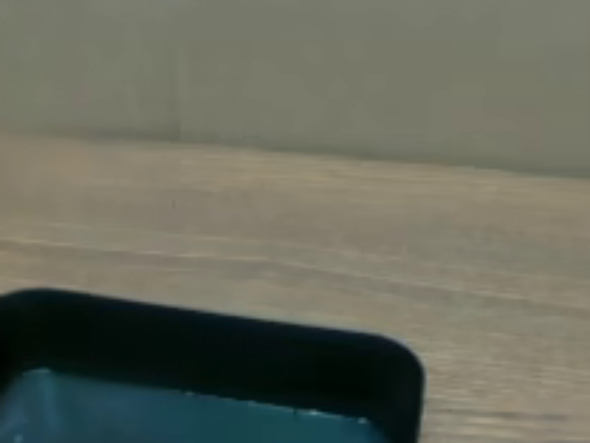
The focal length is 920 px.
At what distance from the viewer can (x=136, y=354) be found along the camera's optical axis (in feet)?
1.29

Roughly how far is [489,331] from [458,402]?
0.193ft

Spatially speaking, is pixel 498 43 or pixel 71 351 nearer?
pixel 71 351

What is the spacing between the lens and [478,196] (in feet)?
1.91

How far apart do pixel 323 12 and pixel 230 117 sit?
0.335 ft

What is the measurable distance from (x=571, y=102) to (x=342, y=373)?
12.19 inches

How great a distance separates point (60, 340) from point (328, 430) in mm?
122

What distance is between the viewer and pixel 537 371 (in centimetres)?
42.4

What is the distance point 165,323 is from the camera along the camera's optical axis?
1.264 feet

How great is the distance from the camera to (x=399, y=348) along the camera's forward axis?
1.189ft

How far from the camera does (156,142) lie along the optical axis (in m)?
0.65

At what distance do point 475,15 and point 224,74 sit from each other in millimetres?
173

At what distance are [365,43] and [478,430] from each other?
29.9 centimetres

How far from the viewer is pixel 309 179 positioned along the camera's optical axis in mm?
603

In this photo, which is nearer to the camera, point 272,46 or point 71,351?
point 71,351

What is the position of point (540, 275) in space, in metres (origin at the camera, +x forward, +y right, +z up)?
(0.500, 0.132, -0.028)

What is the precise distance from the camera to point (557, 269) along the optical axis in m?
0.51

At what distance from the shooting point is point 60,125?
2.199 ft

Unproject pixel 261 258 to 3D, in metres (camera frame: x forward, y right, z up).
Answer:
(0.510, -0.019, -0.020)

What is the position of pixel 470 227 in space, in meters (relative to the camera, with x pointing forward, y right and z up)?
(0.548, 0.103, -0.003)
